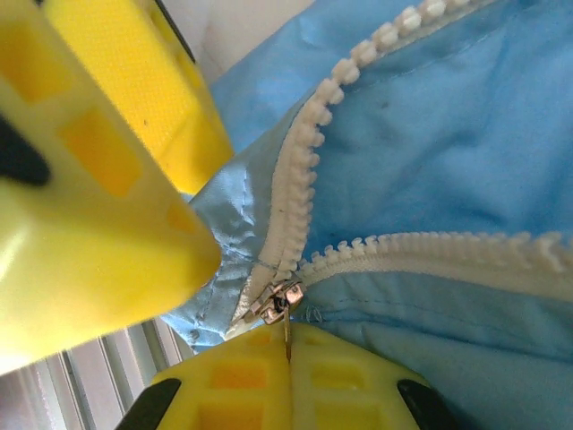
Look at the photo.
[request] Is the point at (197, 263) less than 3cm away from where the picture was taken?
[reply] No.
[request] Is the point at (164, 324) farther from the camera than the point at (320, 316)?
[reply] Yes.
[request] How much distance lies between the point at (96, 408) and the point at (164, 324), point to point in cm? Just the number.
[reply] 6.1
